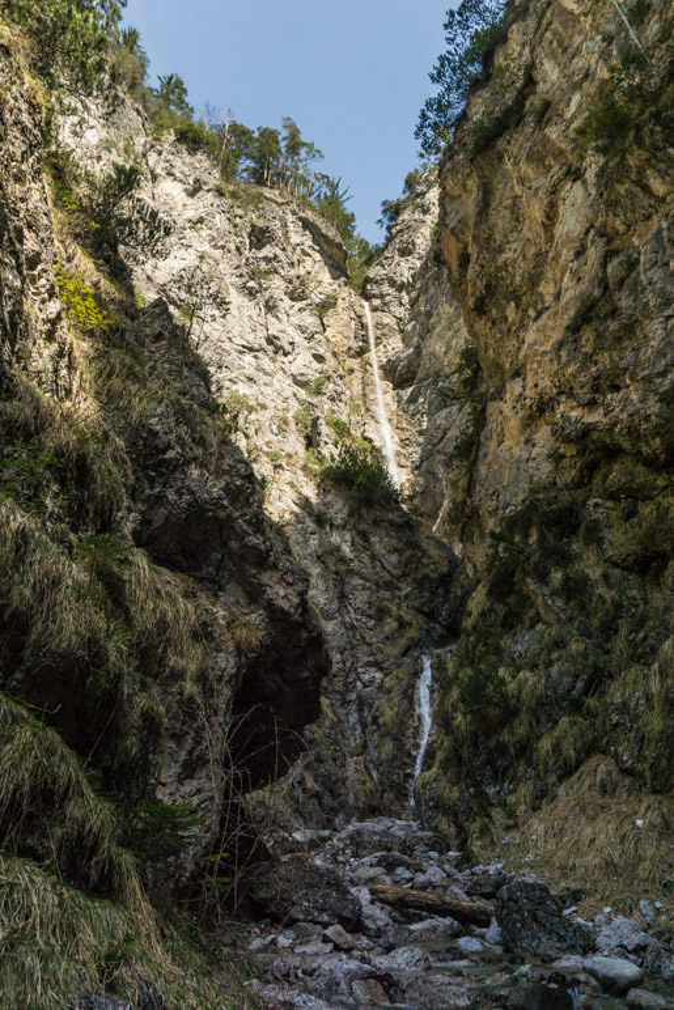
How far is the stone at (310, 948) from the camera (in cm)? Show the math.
Endpoints: (292, 949), (333, 945)
Real size: about 39.8 cm
Size in the image = sqrt((333 - 292)^2 + (949 - 945)^2) = 41 px
Focal length: about 600 px
Distance = focal length * real size / size in the image = 600 * 39.8 / 41 = 582.4 cm
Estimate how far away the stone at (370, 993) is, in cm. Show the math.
Endpoints: (352, 994), (386, 994)
Real size: about 27.9 cm
Size in the image = 386 - 352 = 34 px
Distance = focal length * real size / size in the image = 600 * 27.9 / 34 = 492.4 cm
